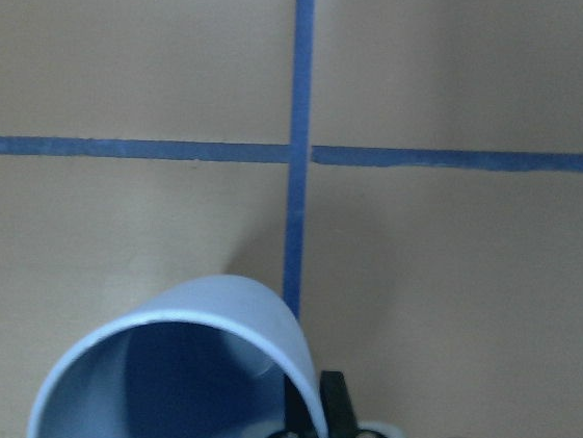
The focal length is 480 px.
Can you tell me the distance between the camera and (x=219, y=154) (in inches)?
10.32

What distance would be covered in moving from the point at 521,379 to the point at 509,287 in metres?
0.05

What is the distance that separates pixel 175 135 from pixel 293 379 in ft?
0.56

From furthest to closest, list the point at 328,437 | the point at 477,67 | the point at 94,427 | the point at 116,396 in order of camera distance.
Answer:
the point at 477,67 > the point at 116,396 > the point at 94,427 > the point at 328,437

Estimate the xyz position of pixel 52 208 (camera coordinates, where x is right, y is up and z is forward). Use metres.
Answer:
(-0.134, 0.006, 0.266)

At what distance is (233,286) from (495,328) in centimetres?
14.4

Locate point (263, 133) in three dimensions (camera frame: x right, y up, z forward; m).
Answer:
(-0.015, 0.046, 0.261)

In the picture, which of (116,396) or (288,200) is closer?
(116,396)

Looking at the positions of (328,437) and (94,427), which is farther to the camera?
(94,427)

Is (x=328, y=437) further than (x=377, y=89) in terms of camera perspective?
No

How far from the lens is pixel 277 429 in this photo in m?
0.20

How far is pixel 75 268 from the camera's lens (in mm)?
267

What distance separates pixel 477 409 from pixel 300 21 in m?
0.23

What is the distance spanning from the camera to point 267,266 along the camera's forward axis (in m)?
0.26

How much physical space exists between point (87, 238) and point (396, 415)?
7.72 inches

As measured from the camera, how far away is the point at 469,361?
261 mm

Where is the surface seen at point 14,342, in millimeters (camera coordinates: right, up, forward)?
(-157, -70, 269)

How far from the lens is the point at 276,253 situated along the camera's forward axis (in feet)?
0.86

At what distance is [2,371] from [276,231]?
0.18 m

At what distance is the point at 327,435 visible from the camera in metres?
0.12

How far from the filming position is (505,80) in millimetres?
256

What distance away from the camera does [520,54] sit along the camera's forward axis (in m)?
0.26

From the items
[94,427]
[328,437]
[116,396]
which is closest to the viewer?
[328,437]
